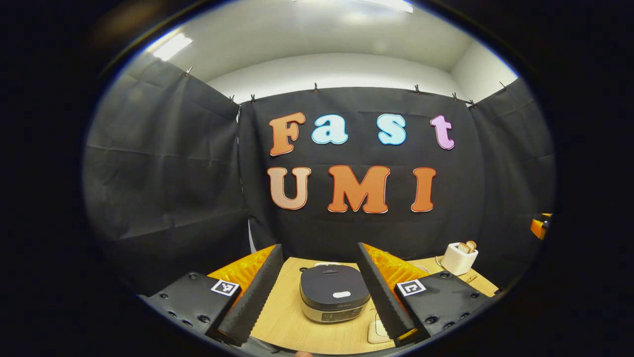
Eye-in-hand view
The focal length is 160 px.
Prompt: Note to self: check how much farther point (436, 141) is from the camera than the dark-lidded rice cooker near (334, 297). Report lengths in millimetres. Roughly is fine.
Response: 496mm.

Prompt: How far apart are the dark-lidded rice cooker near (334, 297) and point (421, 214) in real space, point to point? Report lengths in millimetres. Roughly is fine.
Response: 805mm.

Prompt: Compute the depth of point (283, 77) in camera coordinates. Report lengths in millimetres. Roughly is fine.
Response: 1081mm.

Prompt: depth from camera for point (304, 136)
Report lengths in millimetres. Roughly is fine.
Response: 1003mm.

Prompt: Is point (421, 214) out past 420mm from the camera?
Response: Yes.

